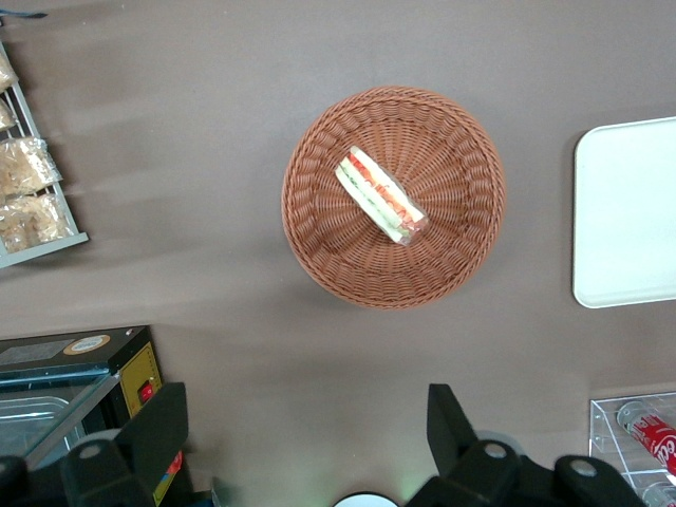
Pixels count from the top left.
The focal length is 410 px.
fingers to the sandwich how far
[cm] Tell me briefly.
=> Distance from the fingertips to the sandwich: 36.3 centimeters.
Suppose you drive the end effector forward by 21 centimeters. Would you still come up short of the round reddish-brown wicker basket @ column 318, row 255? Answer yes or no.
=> Yes
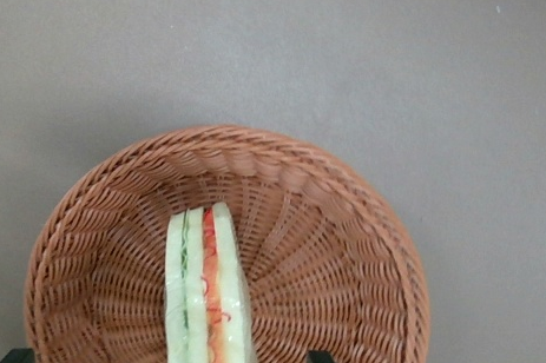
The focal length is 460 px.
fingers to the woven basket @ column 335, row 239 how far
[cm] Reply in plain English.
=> Distance from the fingertips to the woven basket @ column 335, row 239: 22.1 centimeters.
